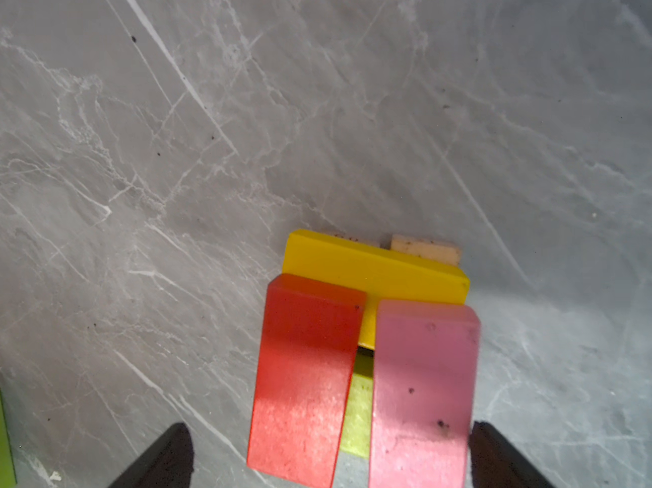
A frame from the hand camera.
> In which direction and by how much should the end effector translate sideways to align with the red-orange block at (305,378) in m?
left 0.006 m
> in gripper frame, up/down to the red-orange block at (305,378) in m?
up 0.007 m
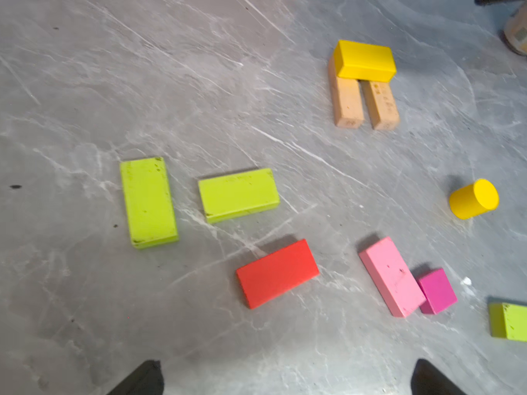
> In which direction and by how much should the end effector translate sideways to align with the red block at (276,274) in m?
left 0.006 m
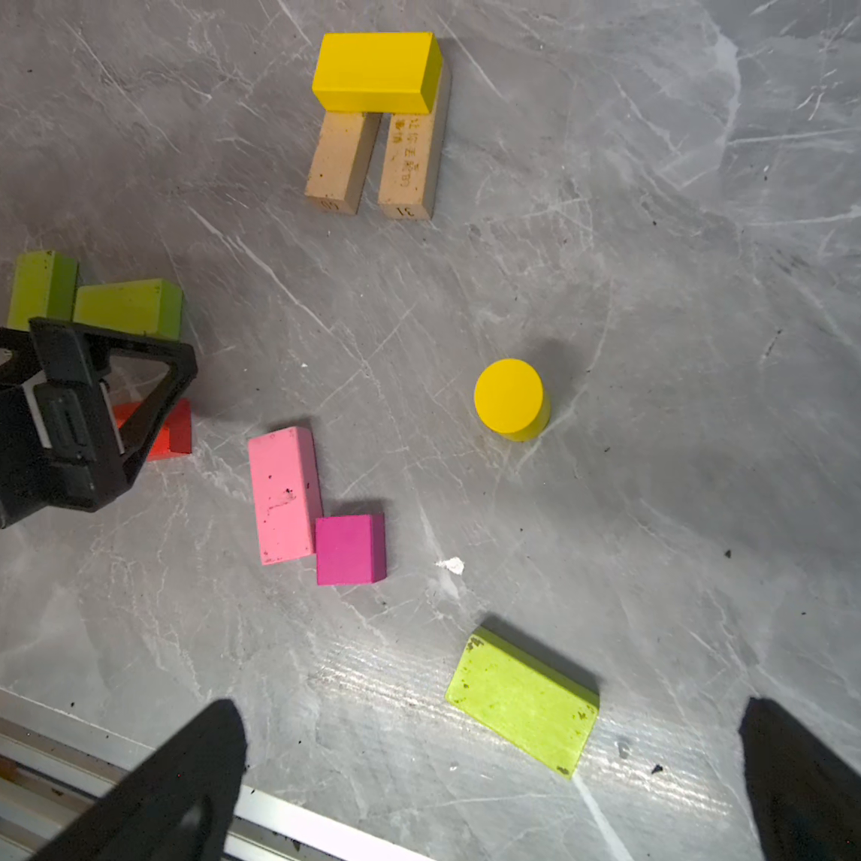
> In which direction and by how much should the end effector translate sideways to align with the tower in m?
left 0.058 m
